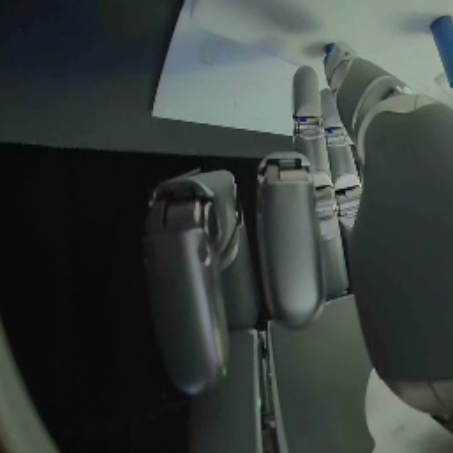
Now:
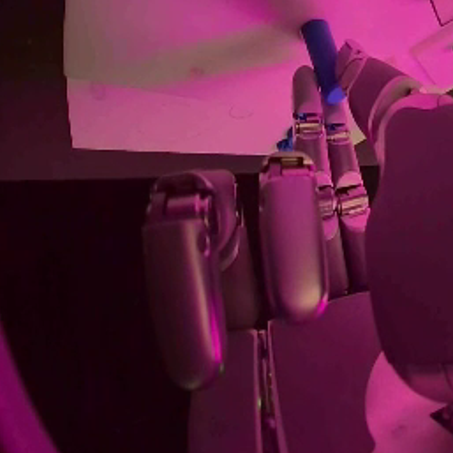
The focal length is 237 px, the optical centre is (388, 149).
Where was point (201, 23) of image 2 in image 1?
out of view
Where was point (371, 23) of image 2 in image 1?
out of view
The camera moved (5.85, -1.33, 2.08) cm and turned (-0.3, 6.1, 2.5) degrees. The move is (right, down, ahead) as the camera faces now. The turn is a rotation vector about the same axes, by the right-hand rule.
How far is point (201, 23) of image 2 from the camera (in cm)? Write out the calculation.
Match in image 1: out of view, so can't triangulate
Estimated depth: about 9.3 cm
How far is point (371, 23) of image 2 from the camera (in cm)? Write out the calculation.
Match in image 1: out of view, so can't triangulate
Estimated depth: about 15.9 cm
